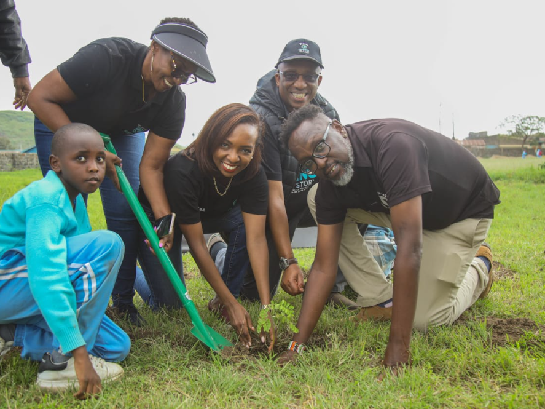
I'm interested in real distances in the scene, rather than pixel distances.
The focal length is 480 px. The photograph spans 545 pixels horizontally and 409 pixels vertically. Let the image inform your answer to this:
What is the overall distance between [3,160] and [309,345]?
82.7 ft

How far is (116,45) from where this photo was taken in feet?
9.91

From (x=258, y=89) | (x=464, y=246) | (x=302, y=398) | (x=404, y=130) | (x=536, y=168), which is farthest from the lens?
(x=536, y=168)

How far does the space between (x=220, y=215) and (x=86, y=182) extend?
1319mm

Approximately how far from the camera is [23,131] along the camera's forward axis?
7543 centimetres

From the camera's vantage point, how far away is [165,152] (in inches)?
131

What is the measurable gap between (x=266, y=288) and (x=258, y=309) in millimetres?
474

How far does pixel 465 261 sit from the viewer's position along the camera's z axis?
332 centimetres

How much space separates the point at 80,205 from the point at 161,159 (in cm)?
75

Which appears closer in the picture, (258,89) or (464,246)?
(464,246)

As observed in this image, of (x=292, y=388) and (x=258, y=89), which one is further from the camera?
(x=258, y=89)

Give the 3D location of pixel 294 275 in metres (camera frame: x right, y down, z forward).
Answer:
(0.15, 0.48, 3.29)

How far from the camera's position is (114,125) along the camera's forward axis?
3209 mm

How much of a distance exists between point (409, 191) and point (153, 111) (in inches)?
69.3

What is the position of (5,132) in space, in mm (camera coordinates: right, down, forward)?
(-40285, -10839, 71278)

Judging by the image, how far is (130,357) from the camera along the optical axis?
2.74m

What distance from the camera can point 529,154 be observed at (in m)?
29.5

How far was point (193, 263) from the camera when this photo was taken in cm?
538

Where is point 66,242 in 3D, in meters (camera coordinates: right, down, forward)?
(-1.03, 0.19, 2.37)

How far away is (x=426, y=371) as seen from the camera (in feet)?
8.32

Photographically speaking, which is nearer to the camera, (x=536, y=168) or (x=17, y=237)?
(x=17, y=237)

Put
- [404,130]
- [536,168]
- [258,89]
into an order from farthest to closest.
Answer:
[536,168]
[258,89]
[404,130]

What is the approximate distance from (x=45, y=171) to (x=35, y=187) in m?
0.96
